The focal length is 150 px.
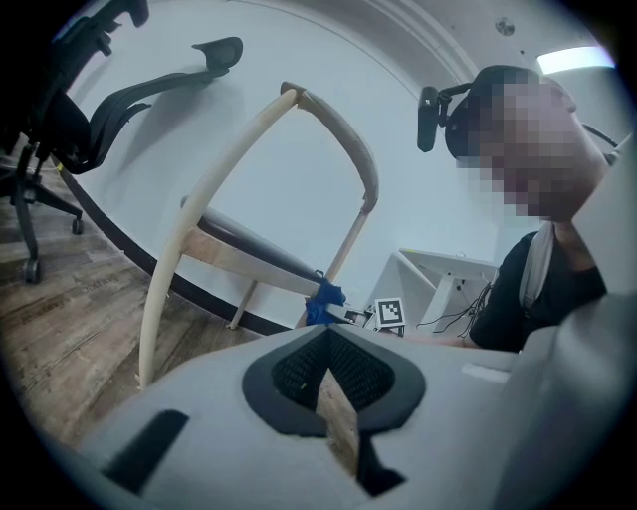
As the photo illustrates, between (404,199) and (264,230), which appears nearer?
(264,230)

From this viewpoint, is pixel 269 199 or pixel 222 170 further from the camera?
pixel 269 199

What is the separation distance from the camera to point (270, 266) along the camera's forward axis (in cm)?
26.3

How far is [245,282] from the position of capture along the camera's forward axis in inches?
24.14

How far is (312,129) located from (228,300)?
920 mm

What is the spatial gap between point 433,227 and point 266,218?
3.883ft

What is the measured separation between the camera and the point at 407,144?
2.830 feet

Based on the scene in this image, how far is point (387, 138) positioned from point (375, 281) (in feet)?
3.038

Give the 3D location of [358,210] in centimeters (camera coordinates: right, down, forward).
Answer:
(19.4, -22.6, 77.8)

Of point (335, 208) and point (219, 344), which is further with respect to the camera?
point (335, 208)

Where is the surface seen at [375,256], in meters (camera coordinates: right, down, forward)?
(0.309, 0.021, 0.846)

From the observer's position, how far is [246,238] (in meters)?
0.227

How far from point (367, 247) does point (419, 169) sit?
753mm

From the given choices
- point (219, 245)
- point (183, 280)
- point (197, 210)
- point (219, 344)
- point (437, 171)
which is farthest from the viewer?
point (437, 171)

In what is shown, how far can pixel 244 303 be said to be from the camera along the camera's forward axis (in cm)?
58.8

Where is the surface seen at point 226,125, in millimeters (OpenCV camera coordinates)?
(-450, -600, 506)

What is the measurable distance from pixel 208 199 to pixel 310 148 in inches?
26.50

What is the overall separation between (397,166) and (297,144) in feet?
2.128

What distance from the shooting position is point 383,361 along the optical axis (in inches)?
2.36

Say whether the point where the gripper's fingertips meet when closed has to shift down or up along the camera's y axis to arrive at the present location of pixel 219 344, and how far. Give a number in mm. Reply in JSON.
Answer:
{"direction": "down", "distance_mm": 284}

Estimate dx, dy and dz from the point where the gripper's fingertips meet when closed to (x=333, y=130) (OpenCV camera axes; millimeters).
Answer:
(11, -257, 101)

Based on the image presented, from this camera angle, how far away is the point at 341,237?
0.760 metres

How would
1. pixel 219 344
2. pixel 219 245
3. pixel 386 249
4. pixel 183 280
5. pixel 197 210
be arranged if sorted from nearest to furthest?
1. pixel 197 210
2. pixel 219 245
3. pixel 219 344
4. pixel 183 280
5. pixel 386 249

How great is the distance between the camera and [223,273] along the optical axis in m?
0.578

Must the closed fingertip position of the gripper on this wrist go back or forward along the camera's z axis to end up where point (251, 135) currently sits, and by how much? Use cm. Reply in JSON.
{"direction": "forward", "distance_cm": 5.0}

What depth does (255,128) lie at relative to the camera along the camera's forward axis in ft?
0.521

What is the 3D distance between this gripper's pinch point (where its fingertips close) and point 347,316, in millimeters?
255
